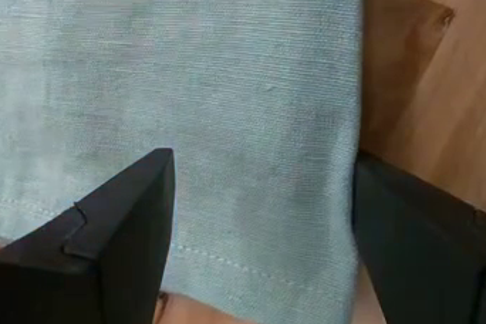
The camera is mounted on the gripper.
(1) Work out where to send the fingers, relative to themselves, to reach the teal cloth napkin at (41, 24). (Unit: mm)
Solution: 65 millimetres left, 28 millimetres up, 37 millimetres forward
